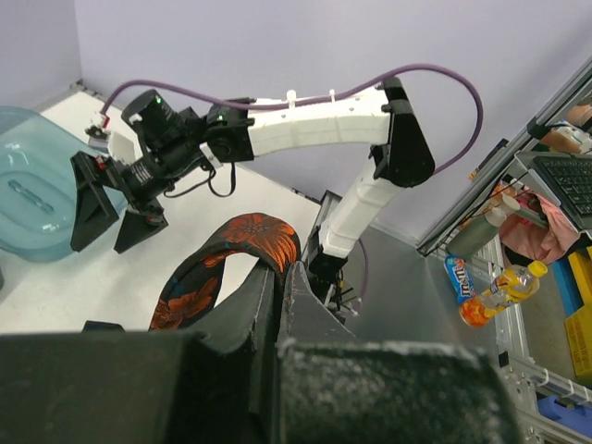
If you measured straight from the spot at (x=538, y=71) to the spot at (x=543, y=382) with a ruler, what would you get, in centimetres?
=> roughly 65.5cm
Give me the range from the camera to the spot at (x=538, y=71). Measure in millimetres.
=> roughly 657mm
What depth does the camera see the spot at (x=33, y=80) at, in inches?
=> roughly 33.2in
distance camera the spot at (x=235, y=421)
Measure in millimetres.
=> roughly 60mm
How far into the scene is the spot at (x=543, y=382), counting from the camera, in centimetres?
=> roughly 79.9cm
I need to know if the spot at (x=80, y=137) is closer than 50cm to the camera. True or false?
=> false
